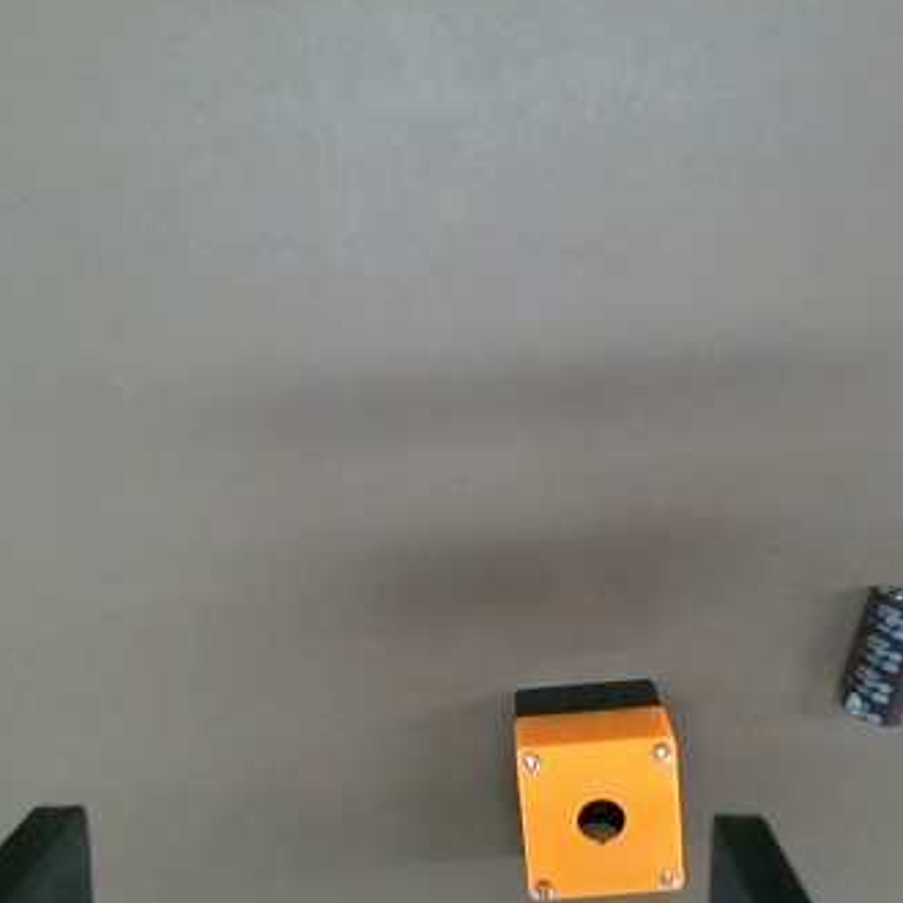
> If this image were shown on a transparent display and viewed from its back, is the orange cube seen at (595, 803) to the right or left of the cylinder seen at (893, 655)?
right
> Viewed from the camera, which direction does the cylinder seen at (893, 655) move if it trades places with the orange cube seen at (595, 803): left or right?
left
